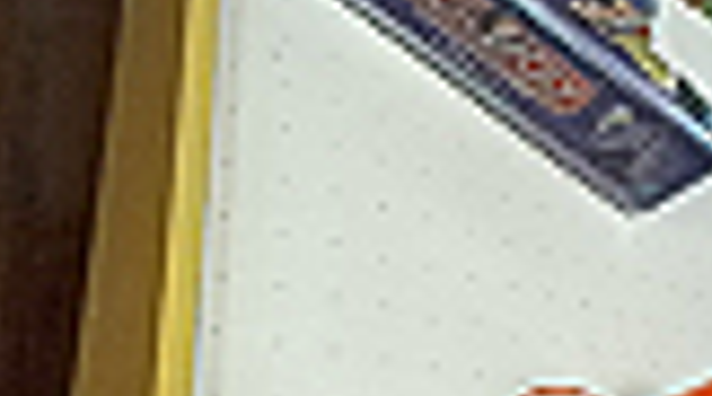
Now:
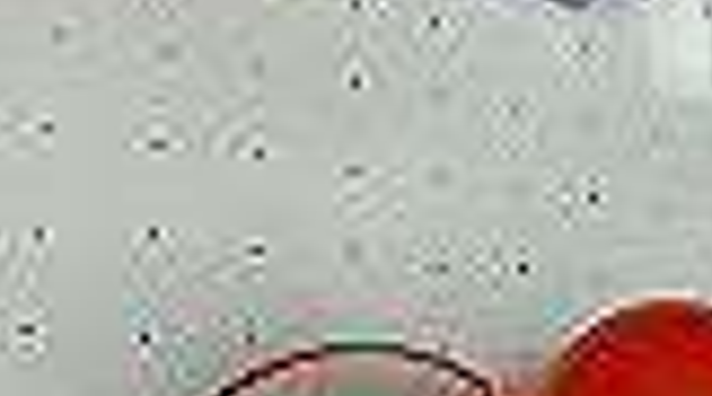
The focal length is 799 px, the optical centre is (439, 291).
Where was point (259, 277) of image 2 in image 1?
[518, 348]
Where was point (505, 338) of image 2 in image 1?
[623, 390]
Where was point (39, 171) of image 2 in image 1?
[428, 289]
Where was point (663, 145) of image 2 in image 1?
[674, 293]
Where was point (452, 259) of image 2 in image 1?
[594, 346]
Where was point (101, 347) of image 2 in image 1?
[462, 380]
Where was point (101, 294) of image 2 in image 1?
[459, 353]
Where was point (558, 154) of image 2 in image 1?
[631, 295]
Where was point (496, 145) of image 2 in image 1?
[606, 288]
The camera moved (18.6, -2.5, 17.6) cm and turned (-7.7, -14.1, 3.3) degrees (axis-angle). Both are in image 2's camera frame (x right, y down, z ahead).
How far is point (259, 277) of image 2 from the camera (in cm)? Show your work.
In image 1: (518, 348)
Lens distortion: small
With the camera's turn undone = (518, 348) rotated by (7.7, 14.1, -3.3) degrees = (726, 229)
Disparity in x = 726 - 259 = 467 px
Pixels from centre = 726 - 439 = 287 px
Depth = (focal length × move right - pixels from centre × move ahead) / disparity = (799 × 18.6 - 287 × 17.6) / 467 = (14861.4 - 5051.2) / 467 = 9810.2 / 467 = 21.0 cm
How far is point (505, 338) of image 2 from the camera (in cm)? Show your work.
In image 1: (623, 390)
Lens distortion: small
With the camera's turn undone = (623, 390) rotated by (7.7, 14.1, -3.3) degrees = (848, 268)
Disparity in x = 848 - 505 = 343 px
Pixels from centre = 848 - 439 = 409 px
Depth = (focal length × move right - pixels from centre × move ahead) / disparity = (799 × 18.6 - 409 × 17.6) / 343 = (14861.4 - 7198.4) / 343 = 7663 / 343 = 22.3 cm
